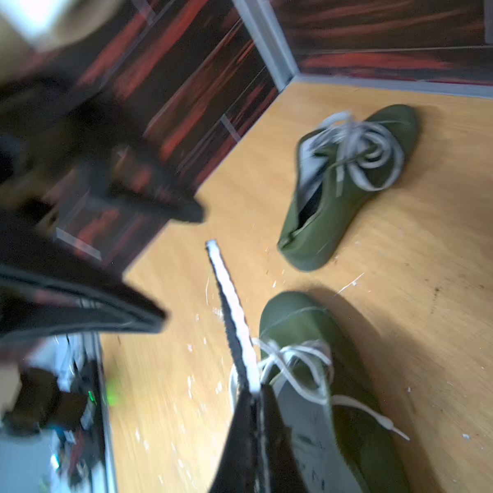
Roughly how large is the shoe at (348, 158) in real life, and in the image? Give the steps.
Actual span ≈ 24.3 cm
Edges: (278, 242), (394, 105)
Span in pixels = √((394 - 278)² + (242 - 105)²) = 180 px
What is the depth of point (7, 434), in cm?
39.6
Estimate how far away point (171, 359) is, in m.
0.446
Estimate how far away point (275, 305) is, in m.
0.334
